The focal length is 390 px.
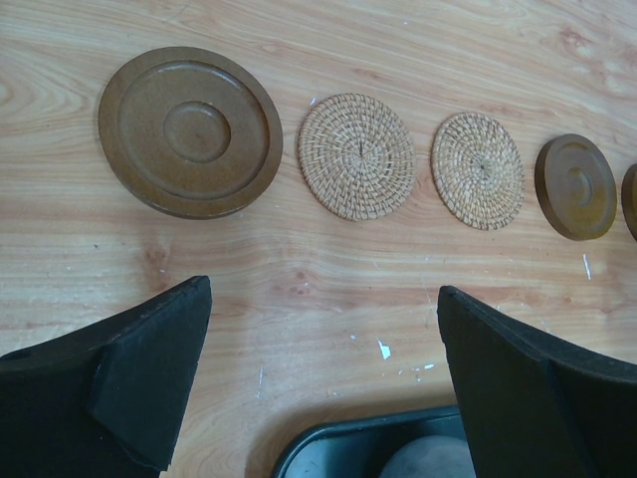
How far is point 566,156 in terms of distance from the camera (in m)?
0.39

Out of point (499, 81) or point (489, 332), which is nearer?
point (489, 332)

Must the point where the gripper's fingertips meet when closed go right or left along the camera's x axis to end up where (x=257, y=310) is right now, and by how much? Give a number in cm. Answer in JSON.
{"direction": "left", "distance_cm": 4.3}

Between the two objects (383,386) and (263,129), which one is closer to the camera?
(263,129)

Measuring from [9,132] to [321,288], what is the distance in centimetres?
20.2

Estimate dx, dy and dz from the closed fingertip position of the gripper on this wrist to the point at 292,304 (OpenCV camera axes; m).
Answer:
(-0.021, 0.023, 0.111)

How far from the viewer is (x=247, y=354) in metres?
0.24

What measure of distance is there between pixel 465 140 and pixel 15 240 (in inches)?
12.93

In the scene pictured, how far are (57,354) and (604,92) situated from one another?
56.3 cm

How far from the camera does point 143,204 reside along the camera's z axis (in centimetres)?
23.1

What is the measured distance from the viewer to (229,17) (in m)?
0.27

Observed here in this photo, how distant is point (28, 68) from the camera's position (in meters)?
0.22

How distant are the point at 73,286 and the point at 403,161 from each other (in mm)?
237

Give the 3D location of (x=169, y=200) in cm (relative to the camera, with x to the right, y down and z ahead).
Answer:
(-9.1, -2.5, 22.9)

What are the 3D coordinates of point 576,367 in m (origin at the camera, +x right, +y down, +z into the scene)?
(0.046, 0.023, 0.071)

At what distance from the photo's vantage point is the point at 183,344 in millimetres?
122

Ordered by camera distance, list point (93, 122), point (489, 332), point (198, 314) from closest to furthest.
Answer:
point (489, 332) < point (198, 314) < point (93, 122)

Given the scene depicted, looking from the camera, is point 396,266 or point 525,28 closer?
point 396,266

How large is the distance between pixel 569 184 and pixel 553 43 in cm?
16.4

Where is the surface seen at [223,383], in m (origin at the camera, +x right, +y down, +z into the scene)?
(-0.062, 0.086, 0.236)

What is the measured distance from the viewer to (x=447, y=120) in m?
0.33

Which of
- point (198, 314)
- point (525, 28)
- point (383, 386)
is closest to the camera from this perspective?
point (198, 314)

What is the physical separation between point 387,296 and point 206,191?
0.15 meters

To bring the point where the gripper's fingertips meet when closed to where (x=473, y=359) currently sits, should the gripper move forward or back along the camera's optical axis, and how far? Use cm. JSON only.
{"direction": "back", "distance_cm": 3.7}

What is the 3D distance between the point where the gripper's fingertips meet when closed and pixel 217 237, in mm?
120

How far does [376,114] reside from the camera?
0.30 metres

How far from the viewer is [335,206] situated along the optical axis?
278mm
